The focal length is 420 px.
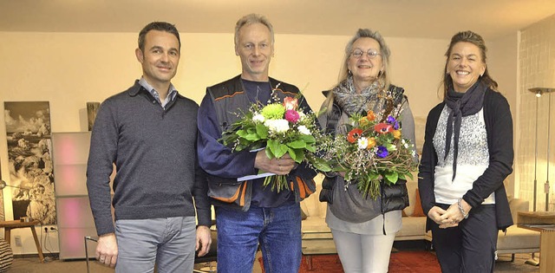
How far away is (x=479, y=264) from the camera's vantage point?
78.8 inches

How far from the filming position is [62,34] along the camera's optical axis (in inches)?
236

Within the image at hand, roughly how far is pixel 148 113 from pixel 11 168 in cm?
504

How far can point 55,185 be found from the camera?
565 centimetres

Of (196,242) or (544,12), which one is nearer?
(196,242)

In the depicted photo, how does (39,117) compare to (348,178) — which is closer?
(348,178)

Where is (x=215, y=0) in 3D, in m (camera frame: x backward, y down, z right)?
(-4.69, -1.52, -0.69)

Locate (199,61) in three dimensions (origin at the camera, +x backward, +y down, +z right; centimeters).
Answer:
(-624, -111, -115)

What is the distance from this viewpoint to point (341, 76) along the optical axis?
2.29m

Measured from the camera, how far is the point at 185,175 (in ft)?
6.63

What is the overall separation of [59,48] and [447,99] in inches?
220

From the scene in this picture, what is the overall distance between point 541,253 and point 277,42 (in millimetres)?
4261

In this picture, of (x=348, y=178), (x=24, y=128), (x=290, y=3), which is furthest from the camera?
(x=24, y=128)

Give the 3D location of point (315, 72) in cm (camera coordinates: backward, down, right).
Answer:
(-645, -98, 58)

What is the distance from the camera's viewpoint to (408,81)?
6.63 metres

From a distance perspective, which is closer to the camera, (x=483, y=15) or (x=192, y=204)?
(x=192, y=204)

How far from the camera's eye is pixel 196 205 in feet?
6.91

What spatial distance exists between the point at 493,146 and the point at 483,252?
20.1 inches

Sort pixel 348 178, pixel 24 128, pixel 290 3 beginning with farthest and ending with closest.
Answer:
pixel 24 128
pixel 290 3
pixel 348 178

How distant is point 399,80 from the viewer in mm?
6645

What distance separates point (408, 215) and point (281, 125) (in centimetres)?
462

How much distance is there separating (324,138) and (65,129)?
5330 mm

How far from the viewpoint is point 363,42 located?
7.05 feet
